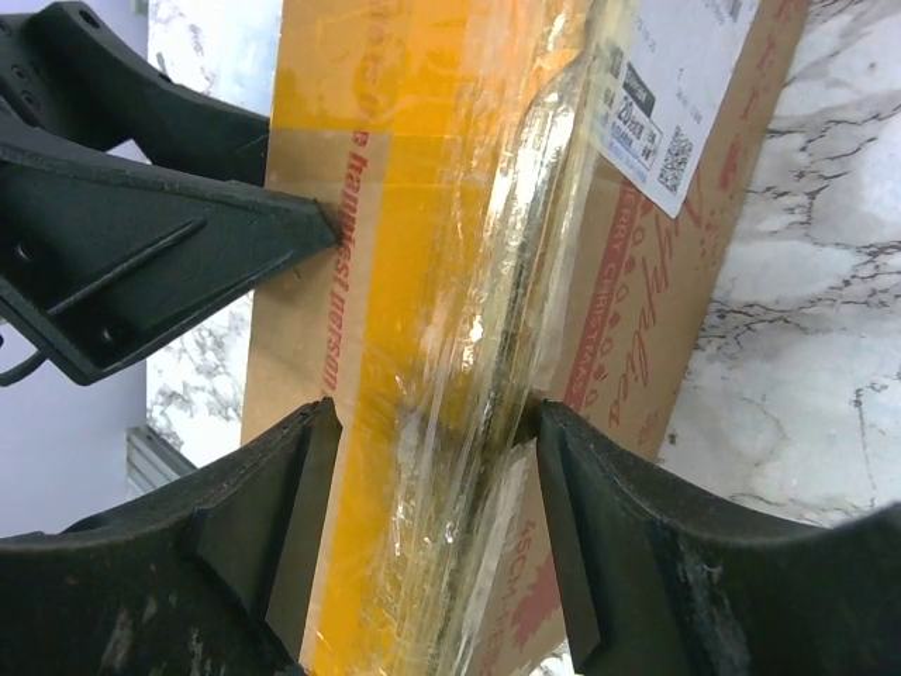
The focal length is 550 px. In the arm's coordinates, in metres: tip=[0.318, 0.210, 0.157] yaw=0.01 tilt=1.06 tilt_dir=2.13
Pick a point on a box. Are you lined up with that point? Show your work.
Box: pixel (645, 268)
Going straight down, the gripper lands at: (433, 414)
Offset right in the picture ≈ 0.030 m
Offset up in the picture ≈ 0.041 m
Picture right, in the arm's axes = (cos(yaw), sin(yaw)) = (cos(0.01), sin(0.01)) = (1.000, 0.010)
Picture up, in the arm's axes = (-sin(yaw), cos(yaw)) = (-0.010, 1.000)
Move = offset right · picture right + offset up · picture up = 0.030 · (1.000, 0.010) + 0.041 · (-0.010, 1.000) = (0.030, 0.041) m
Target = tip + move = (0.318, 0.210) + (0.030, 0.041) = (0.348, 0.251) m
Length of the move = √(0.030² + 0.041²) = 0.051 m
Lined up (within 0.02 m)? 0.051 ≥ 0.02, so no
